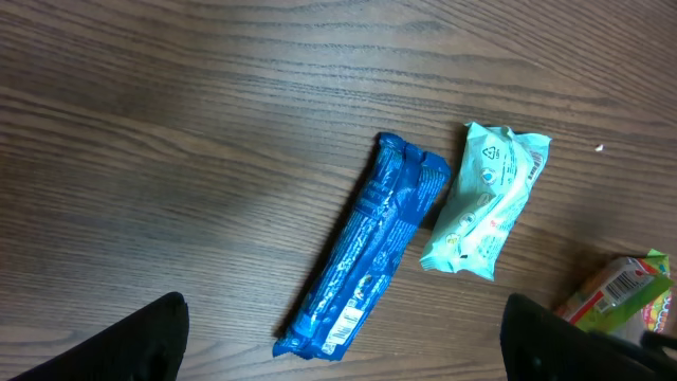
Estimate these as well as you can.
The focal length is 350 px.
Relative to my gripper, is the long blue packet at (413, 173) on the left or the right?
right
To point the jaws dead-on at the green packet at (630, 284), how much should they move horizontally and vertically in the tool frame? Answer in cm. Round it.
right by 29; down by 16
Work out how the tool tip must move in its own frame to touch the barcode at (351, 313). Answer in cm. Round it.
right by 1; down by 13; forward by 13
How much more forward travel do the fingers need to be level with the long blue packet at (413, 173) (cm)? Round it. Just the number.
16
